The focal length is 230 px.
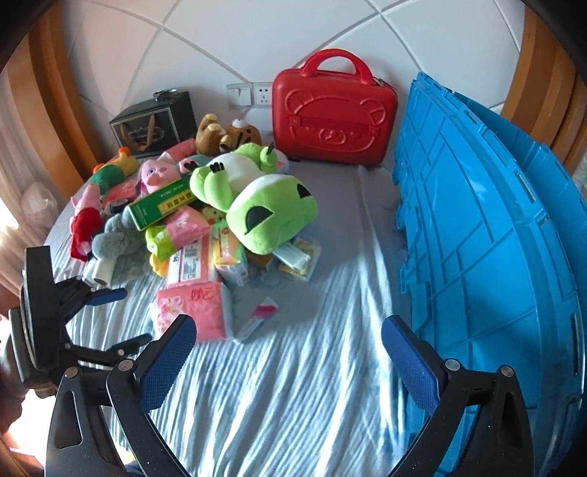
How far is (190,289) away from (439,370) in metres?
0.316

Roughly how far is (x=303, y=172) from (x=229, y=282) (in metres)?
0.300

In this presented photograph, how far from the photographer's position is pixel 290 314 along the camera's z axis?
348 mm

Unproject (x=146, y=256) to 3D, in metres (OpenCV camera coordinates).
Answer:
(-0.284, 0.016, 0.375)

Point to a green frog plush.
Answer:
(257, 206)

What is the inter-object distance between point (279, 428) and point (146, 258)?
38.2 cm

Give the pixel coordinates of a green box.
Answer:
[161,209]

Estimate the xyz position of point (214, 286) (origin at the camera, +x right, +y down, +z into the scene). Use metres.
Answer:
(-0.112, 0.055, 0.309)

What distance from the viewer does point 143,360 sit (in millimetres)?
67

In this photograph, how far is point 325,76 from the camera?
0.348m

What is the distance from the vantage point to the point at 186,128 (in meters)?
0.496

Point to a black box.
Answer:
(154,121)

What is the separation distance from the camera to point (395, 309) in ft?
1.102

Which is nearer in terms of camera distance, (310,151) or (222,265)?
(222,265)

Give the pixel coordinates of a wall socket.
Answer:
(250, 94)

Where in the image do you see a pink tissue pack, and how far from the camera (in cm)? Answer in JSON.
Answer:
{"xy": [194, 308], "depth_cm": 29.5}

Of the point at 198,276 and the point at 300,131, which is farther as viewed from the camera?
the point at 300,131

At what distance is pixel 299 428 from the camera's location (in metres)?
0.265

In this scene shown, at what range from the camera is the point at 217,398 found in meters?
0.272

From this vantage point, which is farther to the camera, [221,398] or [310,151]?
[310,151]

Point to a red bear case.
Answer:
(334,114)

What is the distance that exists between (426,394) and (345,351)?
274 mm

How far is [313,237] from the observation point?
40.8 centimetres
